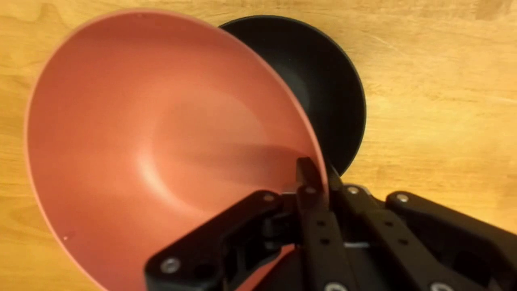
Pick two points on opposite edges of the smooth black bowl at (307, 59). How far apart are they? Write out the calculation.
Actual span ≈ 13.3 cm
Edges: (262, 15), (362, 138)
Span in the image = sqrt((362 - 262)^2 + (138 - 15)^2) = 159 px
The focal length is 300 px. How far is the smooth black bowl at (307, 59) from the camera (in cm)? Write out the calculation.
Distance from the camera = focal length * actual span / span in the image = 300 * 13.3 / 159 = 25.1 cm
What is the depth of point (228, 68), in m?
0.168
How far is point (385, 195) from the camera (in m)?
0.356
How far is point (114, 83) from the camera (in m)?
0.181
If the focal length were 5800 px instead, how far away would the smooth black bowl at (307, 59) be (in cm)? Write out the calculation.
Distance from the camera = focal length * actual span / span in the image = 5800 * 13.3 / 159 = 485.2 cm
